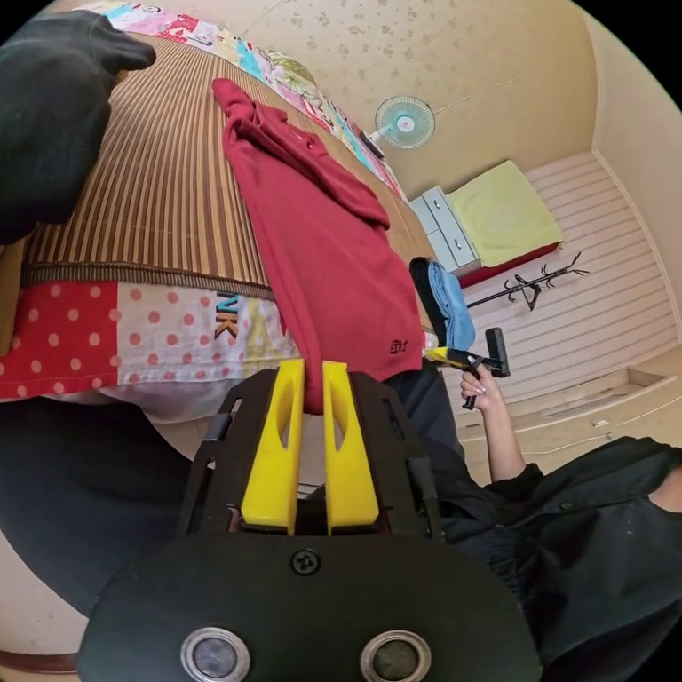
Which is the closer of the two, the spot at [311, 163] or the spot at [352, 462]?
The nearer one is the spot at [352, 462].
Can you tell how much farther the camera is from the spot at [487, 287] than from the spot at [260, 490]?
Around 237 cm deeper.
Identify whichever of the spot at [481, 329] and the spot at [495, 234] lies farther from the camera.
The spot at [481, 329], I'd say.
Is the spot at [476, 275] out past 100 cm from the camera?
Yes
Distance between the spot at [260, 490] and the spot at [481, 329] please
288 cm or so.
